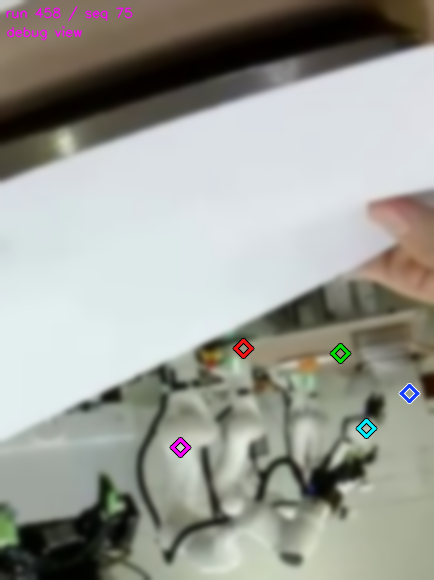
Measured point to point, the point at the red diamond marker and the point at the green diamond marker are 0.50 meters apart.
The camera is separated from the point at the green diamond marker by 2.45 meters.
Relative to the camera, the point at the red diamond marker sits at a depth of 2.10 meters.
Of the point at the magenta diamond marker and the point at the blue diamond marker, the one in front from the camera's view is the point at the magenta diamond marker.
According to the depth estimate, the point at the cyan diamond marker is 4.64 meters from the camera.
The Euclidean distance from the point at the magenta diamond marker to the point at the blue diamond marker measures 3.28 meters.
